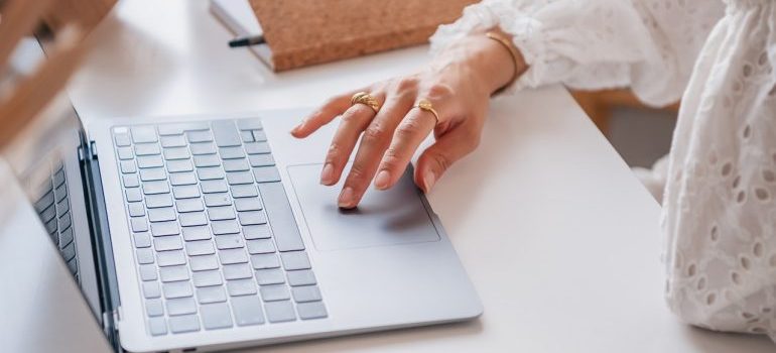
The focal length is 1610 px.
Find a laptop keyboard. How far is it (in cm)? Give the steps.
Location: (212, 228)
Opposite edges: (157, 125), (264, 323)
Size in the image = √((264 − 157)² + (323 − 125)²) = 225 px
True size ≈ 22.3 cm
Depth = focal length × true size / size in the image = 1610 × 22.3 / 225 = 159.6 cm
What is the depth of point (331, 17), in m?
1.997
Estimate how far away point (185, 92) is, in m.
1.878
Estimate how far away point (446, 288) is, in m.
1.535
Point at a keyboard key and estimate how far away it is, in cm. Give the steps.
Location: (281, 217)
Opposite edges: (268, 183), (293, 250)
Size in the image = √((293 − 268)² + (250 − 183)²) = 72 px
True size ≈ 7.3 cm
Depth = focal length × true size / size in the image = 1610 × 7.3 / 72 = 163.2 cm
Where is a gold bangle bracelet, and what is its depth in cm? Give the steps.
Location: (511, 52)
Opposite edges: (499, 33), (514, 81)
Size in the image = √((514 − 499)² + (81 − 33)²) = 50 px
True size ≈ 5.9 cm
Depth = focal length × true size / size in the image = 1610 × 5.9 / 50 = 190.0 cm
